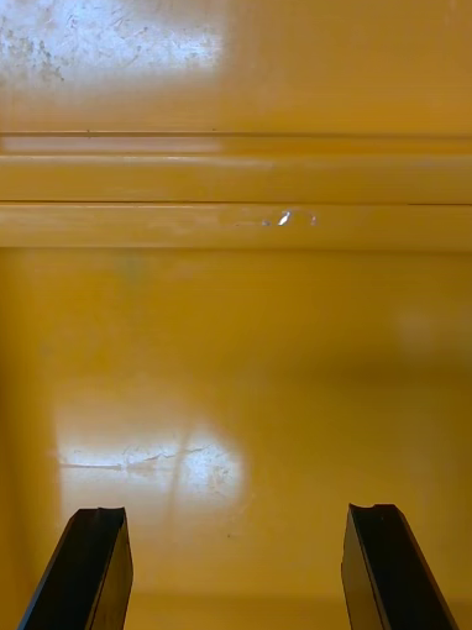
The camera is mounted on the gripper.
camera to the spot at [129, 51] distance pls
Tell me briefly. About 0.20m from the camera.
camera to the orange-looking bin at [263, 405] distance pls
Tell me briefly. About 0.25m from the camera.
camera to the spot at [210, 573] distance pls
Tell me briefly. About 0.29m from the camera.
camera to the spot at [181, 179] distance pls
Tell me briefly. About 0.15m from the camera.
